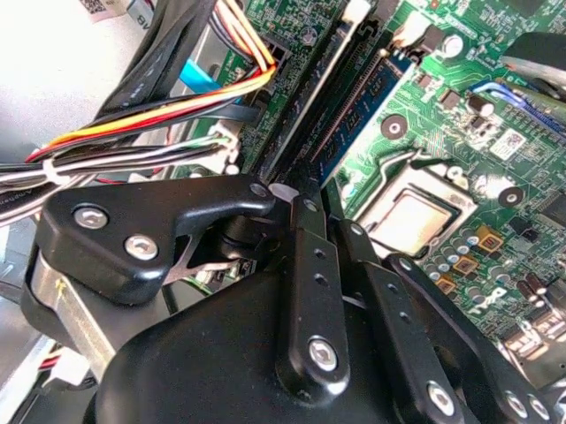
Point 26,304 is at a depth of 0.084 m.
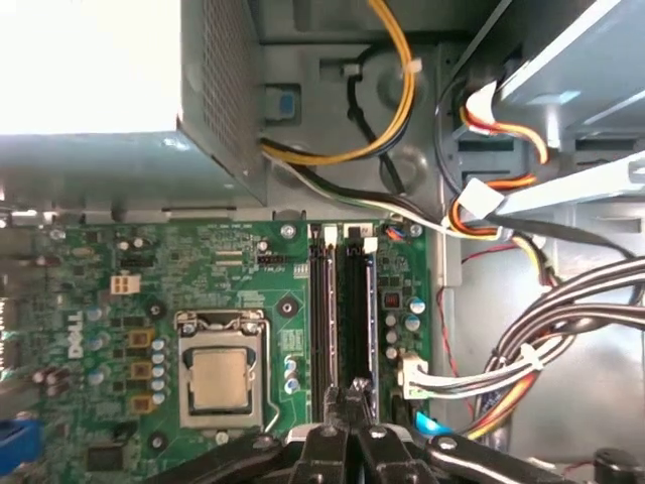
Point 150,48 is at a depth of 0.088 m.
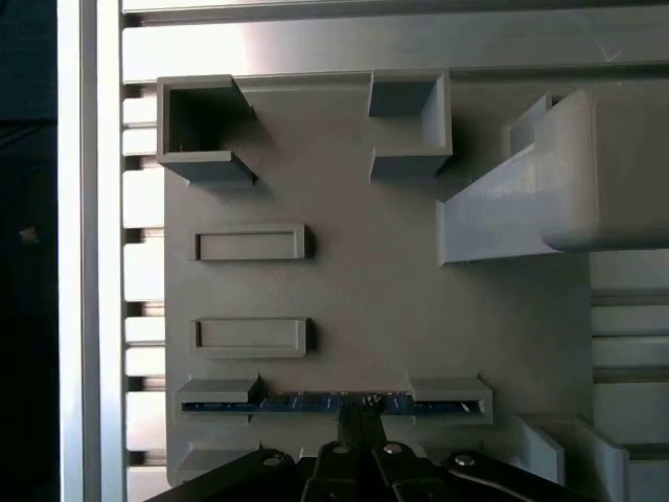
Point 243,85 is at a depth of 0.222 m.
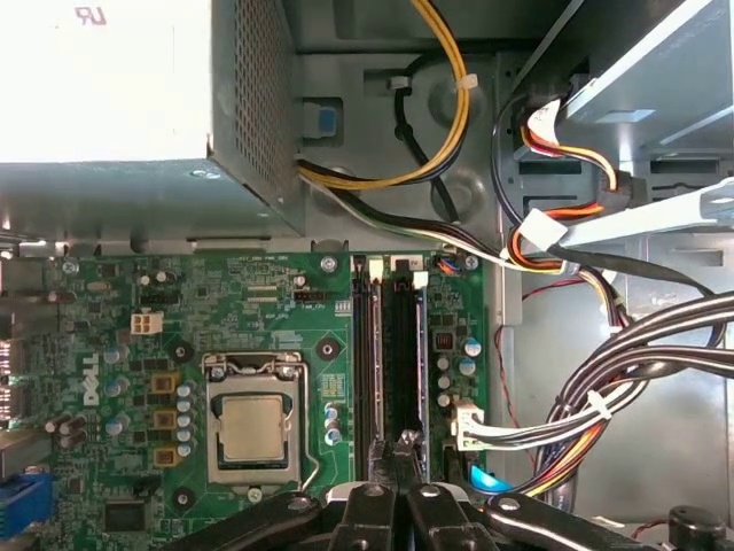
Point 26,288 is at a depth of 0.217 m.
